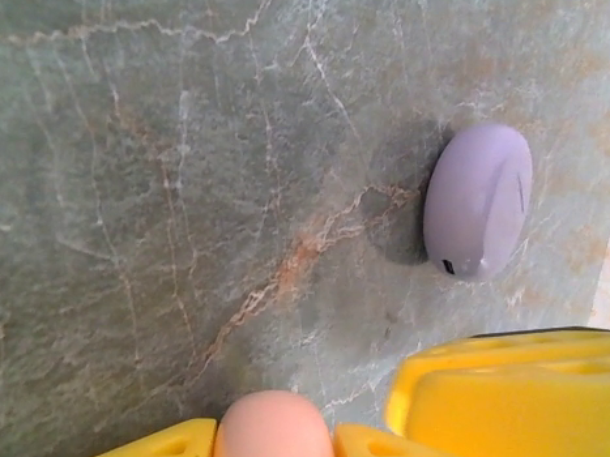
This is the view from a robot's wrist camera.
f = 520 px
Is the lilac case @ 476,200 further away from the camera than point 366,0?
Yes.
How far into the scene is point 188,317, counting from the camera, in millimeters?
89 millimeters.
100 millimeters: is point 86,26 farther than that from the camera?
No.
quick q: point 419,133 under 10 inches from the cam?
Yes.
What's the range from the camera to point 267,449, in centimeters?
7.4 centimeters.
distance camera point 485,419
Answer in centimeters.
9.0 centimeters.
